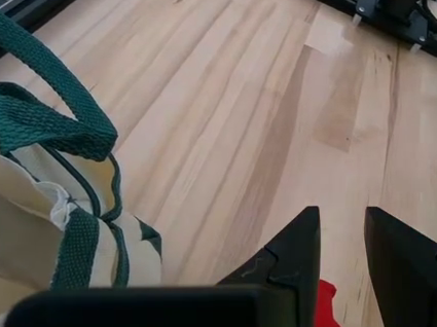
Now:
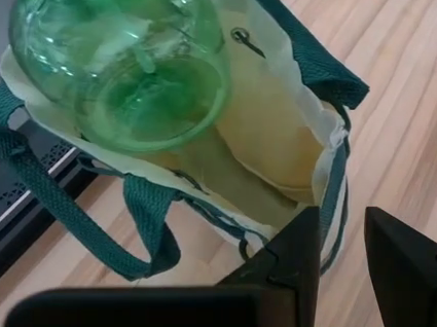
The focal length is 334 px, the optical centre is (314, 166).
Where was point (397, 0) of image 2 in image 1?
[226, 20]
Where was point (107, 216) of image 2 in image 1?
out of view
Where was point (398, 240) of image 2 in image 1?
on the gripper
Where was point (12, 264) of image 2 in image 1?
out of view
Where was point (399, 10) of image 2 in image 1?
[228, 31]
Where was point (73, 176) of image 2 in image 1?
out of view
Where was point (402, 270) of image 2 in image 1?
on the gripper
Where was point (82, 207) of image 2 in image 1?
out of view
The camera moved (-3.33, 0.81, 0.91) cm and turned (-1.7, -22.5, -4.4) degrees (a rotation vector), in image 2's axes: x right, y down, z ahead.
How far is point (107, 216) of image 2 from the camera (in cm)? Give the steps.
Match in image 1: out of view, so can't triangulate
Estimated depth ≈ 27.8 cm
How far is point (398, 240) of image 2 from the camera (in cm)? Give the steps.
Match in image 1: it moves with the camera, so can't triangulate
Estimated depth ≈ 7.9 cm
